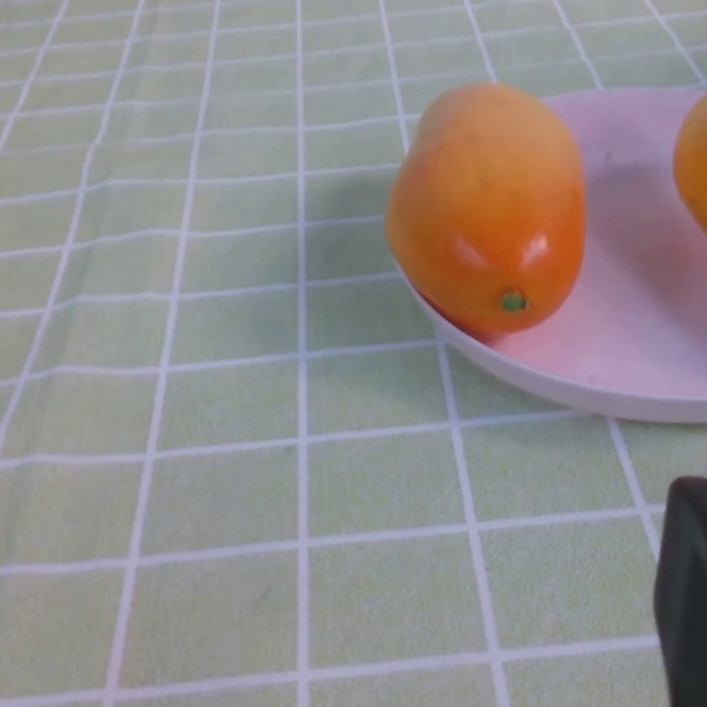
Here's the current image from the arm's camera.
Operator: The reddish oval fruit @ [487, 202] is where the pink plate @ [633, 338] has to end up. Which way does it move, left or right?
Robot: left
Operator: On the screen, to get to the reddish oval fruit @ [487, 202], which vertical direction does the pink plate @ [633, 338] need to take?
Robot: up
Operator: Would the gripper, opening to 0.04 meters, be wide enough for the reddish oval fruit @ [487, 202]? Return a boolean.
Robot: False
